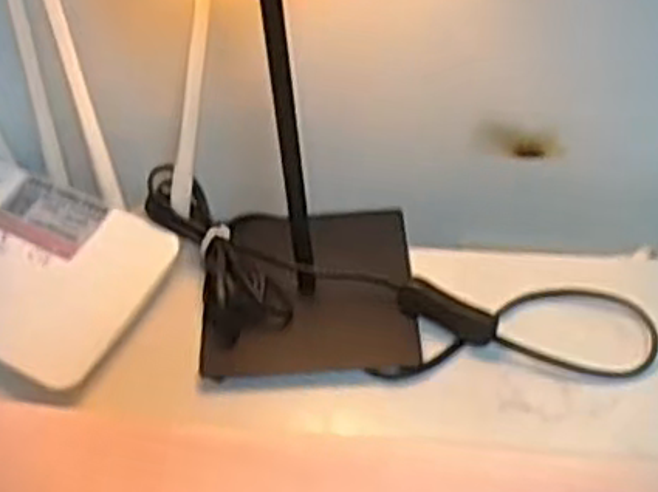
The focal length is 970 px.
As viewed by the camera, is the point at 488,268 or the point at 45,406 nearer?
the point at 45,406

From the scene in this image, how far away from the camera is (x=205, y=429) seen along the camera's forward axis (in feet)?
1.846

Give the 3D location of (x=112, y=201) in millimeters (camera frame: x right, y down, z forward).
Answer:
(-147, -30, 651)

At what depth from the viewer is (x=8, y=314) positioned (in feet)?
1.970

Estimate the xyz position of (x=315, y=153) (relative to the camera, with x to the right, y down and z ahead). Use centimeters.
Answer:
(-0.9, -5.7, 60.2)

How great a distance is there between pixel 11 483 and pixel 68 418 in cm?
4.9

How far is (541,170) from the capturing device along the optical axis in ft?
2.120

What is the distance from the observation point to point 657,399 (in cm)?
56.1

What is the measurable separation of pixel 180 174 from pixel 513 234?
233 millimetres

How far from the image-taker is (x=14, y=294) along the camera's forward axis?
24.00 inches

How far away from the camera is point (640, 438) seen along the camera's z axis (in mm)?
546

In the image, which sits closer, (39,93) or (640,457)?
(640,457)

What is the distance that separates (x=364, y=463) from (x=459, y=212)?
0.194m

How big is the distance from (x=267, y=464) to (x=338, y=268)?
137 mm

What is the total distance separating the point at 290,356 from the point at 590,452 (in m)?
0.175

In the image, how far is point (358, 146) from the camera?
609mm

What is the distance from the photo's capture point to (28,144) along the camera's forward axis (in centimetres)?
69.3

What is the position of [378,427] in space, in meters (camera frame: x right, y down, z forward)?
(0.027, 0.100, 0.556)

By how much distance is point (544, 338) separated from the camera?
59.0 centimetres

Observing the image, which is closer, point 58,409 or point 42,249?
point 58,409

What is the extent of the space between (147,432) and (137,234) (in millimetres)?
131
